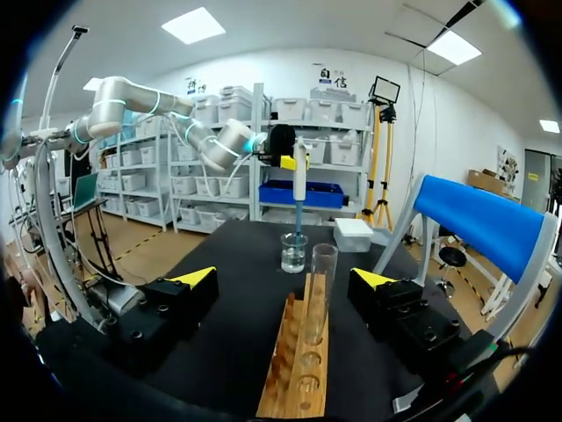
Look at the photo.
Along the camera's viewing axis, the tube near column 321, row 287 is 0.15 m out.
The point at column 429, row 139 is at a depth of 1.93 m.
The distance between the lens and the point at column 232, row 100 is 1.69 m.
The image puts the point at column 314, row 162 at a depth of 1.72 m.
The vector from the point at column 172, row 72 to the tube near column 321, row 287 has a length of 3.67 m.
The point at column 172, row 72 has a depth from the camera of 2.14 m.
The depth of the point at column 271, row 74 is 2.03 m.
The camera sees the point at column 163, row 129 at a depth of 2.00 m.
